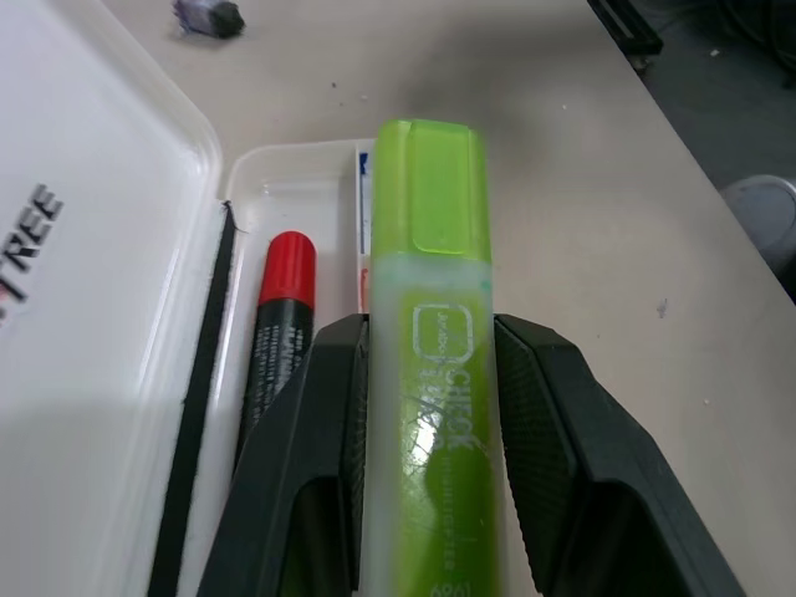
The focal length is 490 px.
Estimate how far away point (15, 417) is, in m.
0.111
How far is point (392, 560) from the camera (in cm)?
7.7
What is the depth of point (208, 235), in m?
0.186
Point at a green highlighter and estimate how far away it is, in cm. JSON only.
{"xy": [432, 541], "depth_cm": 7.6}
